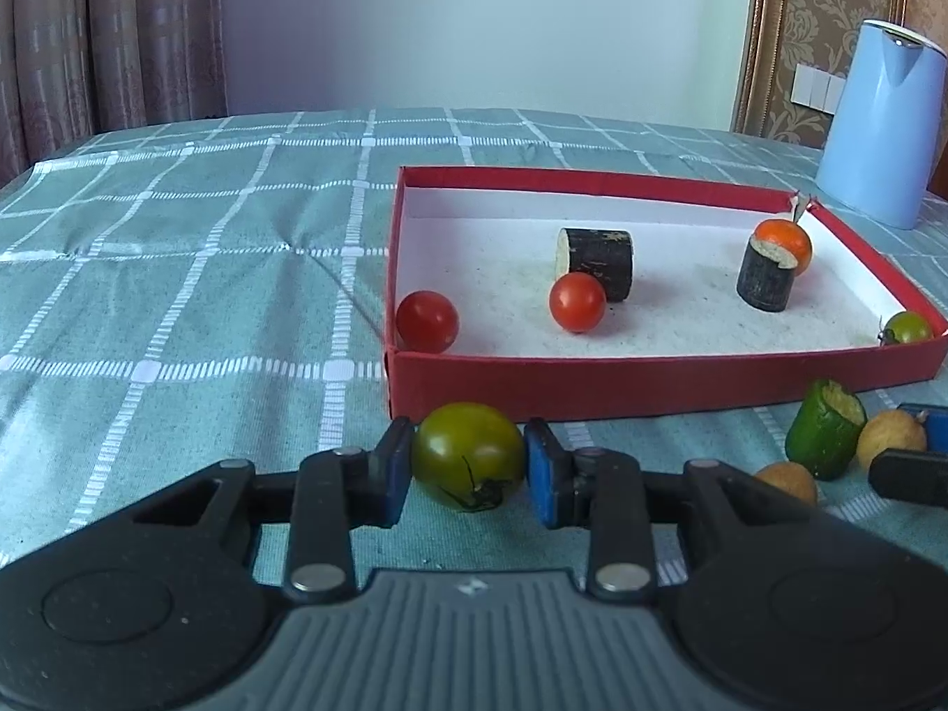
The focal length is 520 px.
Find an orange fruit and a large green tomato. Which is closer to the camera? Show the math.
Orange fruit: at (783, 233), depth ~ 28.7 cm
Large green tomato: at (469, 451), depth ~ 13.0 cm
Compare the depths: 13.0 < 28.7
Closer: large green tomato
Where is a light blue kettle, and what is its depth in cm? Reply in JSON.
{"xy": [879, 151], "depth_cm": 43.0}
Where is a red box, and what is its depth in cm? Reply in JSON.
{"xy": [472, 233], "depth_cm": 31.5}
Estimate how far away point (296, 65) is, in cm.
109.8
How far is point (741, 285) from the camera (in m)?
0.275
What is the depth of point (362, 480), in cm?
9.9
